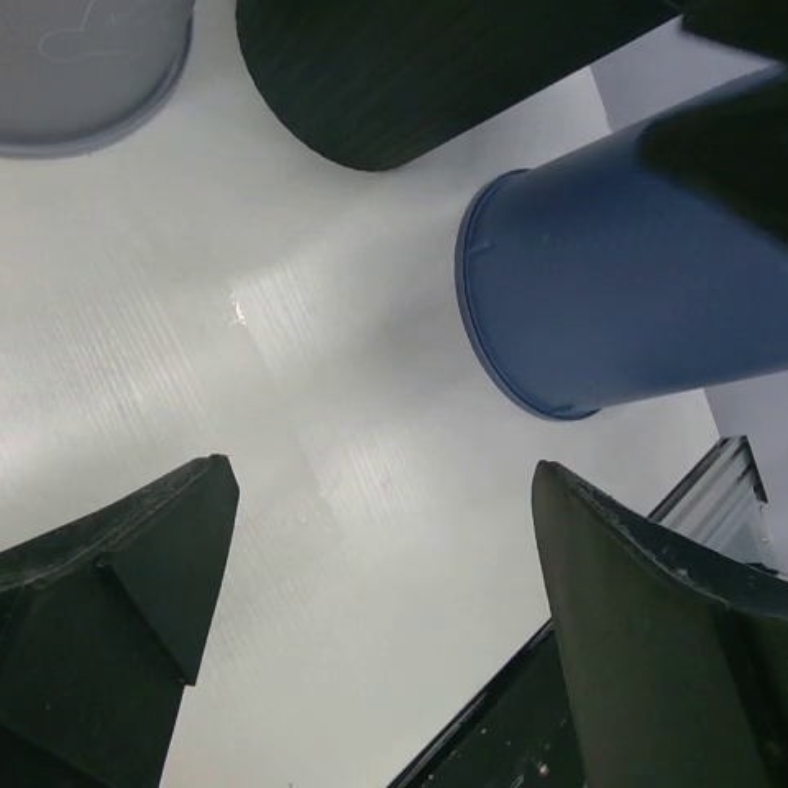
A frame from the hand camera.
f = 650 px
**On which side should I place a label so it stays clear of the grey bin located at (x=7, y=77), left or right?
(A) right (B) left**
A

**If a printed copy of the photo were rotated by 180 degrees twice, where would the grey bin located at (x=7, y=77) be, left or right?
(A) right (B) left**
B

